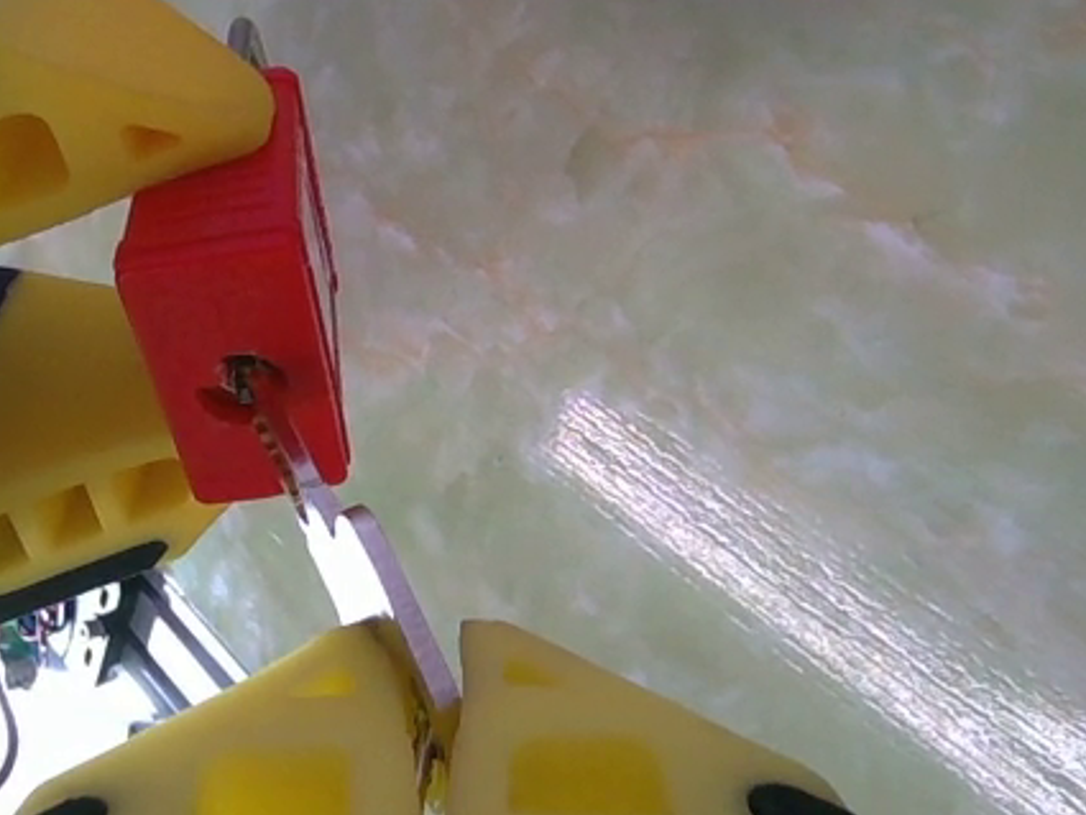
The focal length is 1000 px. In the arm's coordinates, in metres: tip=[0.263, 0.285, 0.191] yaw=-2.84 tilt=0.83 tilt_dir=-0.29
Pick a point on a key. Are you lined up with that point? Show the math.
Key: at (384, 583)
Going straight down, the gripper lands at: (946, 434)
Gap right in the picture ~ 0.001 m
Gap up in the picture ~ 0.011 m, after correcting for the viewing angle (in raw pixels, the point is below the landing spot)
Picture right, in the arm's axes = (cos(yaw), sin(yaw)) = (cos(-2.84), sin(-2.84)) = (-0.955, -0.297)
Picture up, in the arm's axes = (-sin(yaw), cos(yaw)) = (0.297, -0.955)
Move = gap right * picture right + gap up * picture up = 0.001 * (-0.955, -0.297) + 0.011 * (0.297, -0.955) = (0.002, -0.011) m
New position = tip + move = (0.263, 0.285) + (0.002, -0.011) = (0.265, 0.274) m
Distance to move = sqrt(0.002**2 + (-0.011)**2) = 0.011 m
Lined up (within 0.02 m)? 0.011 < 0.02, so yes
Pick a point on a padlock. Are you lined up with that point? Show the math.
Padlock: at (236, 289)
Going straight down, the gripper lands at: (946, 434)
Gap right in the picture ~ -0.023 m
Gap up in the picture ~ 0.037 m
Picture right, in the arm's axes = (cos(yaw), sin(yaw)) = (cos(-2.84), sin(-2.84)) = (-0.955, -0.297)
Picture up, in the arm's axes = (-sin(yaw), cos(yaw)) = (0.297, -0.955)
Move = gap right * picture right + gap up * picture up = -0.023 * (-0.955, -0.297) + 0.037 * (0.297, -0.955) = (0.033, -0.029) m
New position = tip + move = (0.263, 0.285) + (0.033, -0.029) = (0.296, 0.256) m
Distance to move = sqrt(0.033**2 + (-0.029)**2) = 0.044 m
Lined up (within 0.02 m)? 0.044 >= 0.02, so no
